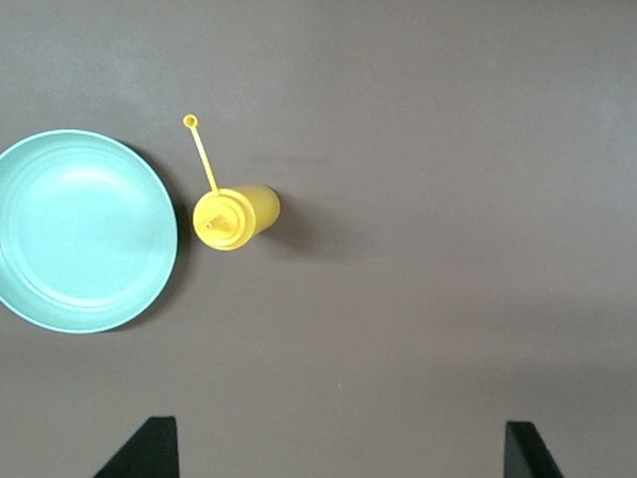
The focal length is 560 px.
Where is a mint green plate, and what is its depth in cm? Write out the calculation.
Pixel: (72, 223)
Endpoints: (73, 130), (73, 331)
Size in pixels = 331 - 130 = 201 px
Physical size ≈ 19.8 cm
Depth = focal length × physical size / size in pixels = 560 × 19.8 / 201 = 55.2 cm
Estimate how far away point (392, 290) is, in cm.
57.7
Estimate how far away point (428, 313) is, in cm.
58.0
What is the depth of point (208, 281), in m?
0.57
